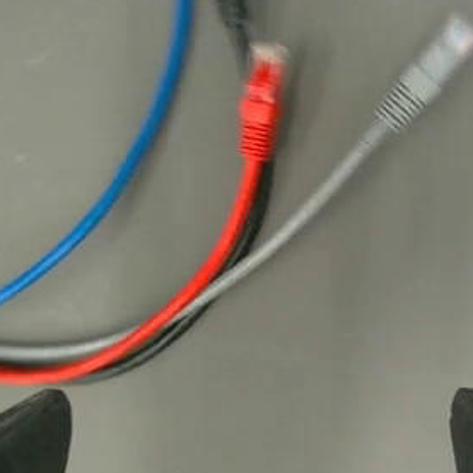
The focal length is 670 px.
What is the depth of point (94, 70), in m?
0.30
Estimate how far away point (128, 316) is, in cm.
31.0
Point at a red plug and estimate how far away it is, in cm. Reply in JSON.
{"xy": [260, 110], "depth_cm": 26.6}
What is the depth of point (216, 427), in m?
0.31
